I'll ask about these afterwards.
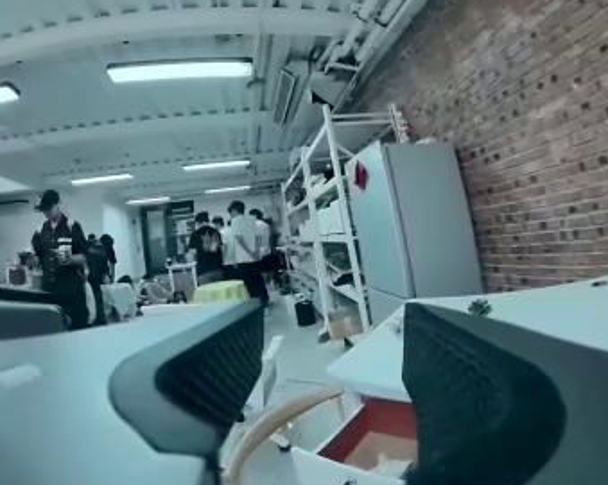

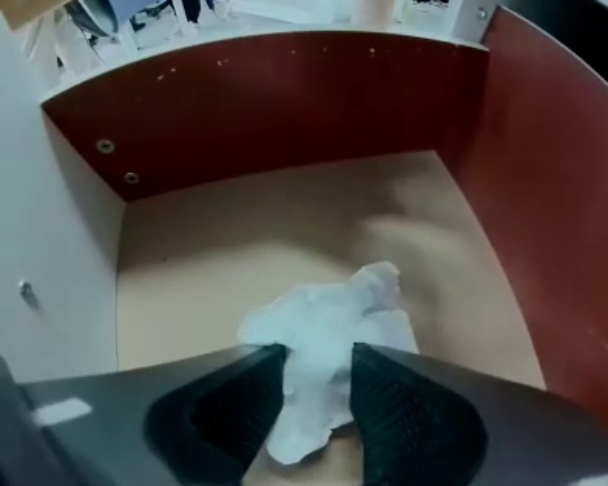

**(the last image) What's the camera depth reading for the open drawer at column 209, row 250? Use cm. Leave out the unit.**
14

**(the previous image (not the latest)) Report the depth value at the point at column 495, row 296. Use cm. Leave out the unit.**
85

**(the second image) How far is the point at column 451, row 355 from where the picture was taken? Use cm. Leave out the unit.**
11

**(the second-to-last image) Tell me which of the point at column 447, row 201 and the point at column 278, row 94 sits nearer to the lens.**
point at column 447, row 201

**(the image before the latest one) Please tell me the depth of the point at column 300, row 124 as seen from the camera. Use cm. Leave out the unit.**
338

